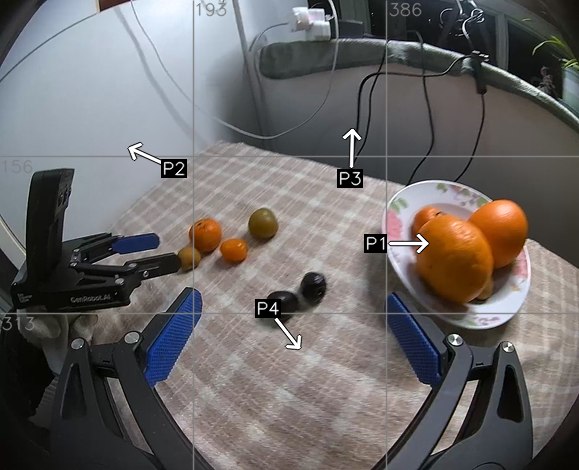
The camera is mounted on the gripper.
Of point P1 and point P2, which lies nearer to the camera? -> Comparing point P1 and point P2, the smaller distance from the camera belongs to point P1.
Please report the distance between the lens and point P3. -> The range from the camera to point P3 is 40.4 cm.
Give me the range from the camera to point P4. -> The estimated depth of point P4 from the camera is 15.9 cm.
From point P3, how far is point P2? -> The distance from point P3 to point P2 is 42.8 cm.
